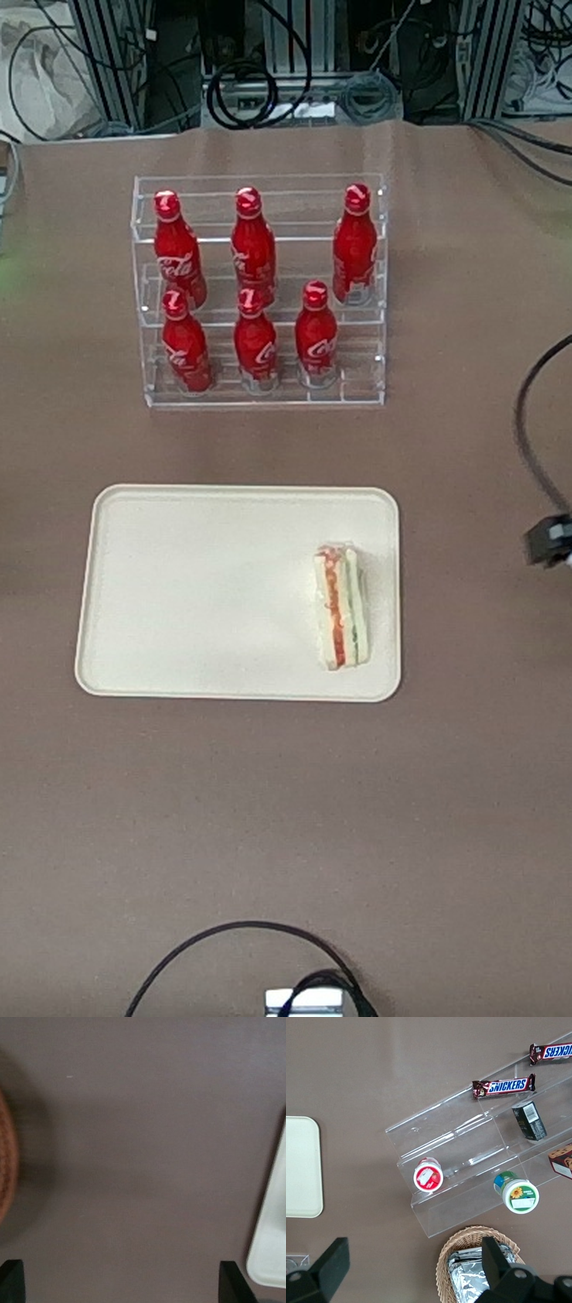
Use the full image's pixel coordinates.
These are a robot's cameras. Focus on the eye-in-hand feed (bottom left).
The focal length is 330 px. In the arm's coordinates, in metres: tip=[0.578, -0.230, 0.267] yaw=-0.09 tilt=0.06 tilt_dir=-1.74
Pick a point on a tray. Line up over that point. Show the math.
Tray: pixel (283, 1258)
Spot straight below the gripper: (139, 1153)
Offset right in the image ~ 0.196 m
Offset up in the image ~ -0.150 m
Image right, in the arm's axes = (cos(yaw), sin(yaw)) = (cos(-0.09), sin(-0.09)) = (0.996, -0.090)
Image up, in the arm's axes = (-sin(yaw), cos(yaw)) = (0.090, 0.996)
Move = offset right * image right + offset up * image up = 0.196 * (0.996, -0.090) + (-0.150) * (0.090, 0.996) = (0.182, -0.167) m
New position = tip + move = (0.578, -0.230) + (0.182, -0.167) = (0.760, -0.397) m
Distance to move = sqrt(0.182**2 + (-0.167)**2) = 0.247 m
Lined up already (within 0.02 m)? 0.247 >= 0.02, so no
